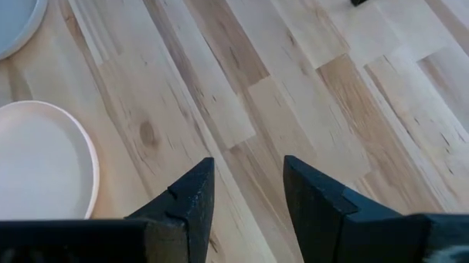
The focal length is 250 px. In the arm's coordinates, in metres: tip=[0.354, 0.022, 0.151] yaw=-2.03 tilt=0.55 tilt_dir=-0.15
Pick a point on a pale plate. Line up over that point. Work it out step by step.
Pale plate: at (37, 170)
Spot straight below the gripper: (264, 166)
Offset right in the image ≈ -0.271 m
Offset up in the image ≈ -0.005 m
Image right, in the arm's axes = (cos(yaw), sin(yaw)) = (cos(-2.03), sin(-2.03)) = (-0.443, -0.896)
Image up, in the arm's axes = (-sin(yaw), cos(yaw)) = (0.896, -0.443)
Move = offset right * image right + offset up * image up = -0.271 * (-0.443, -0.896) + (-0.005) * (0.896, -0.443) = (0.116, 0.245) m
Target = tip + move = (0.354, 0.022) + (0.116, 0.245) = (0.470, 0.267) m
Distance to move = sqrt(0.116^2 + 0.245^2) = 0.271 m
Lined up to begin with (within 0.02 m)? 0.271 >= 0.02, so no
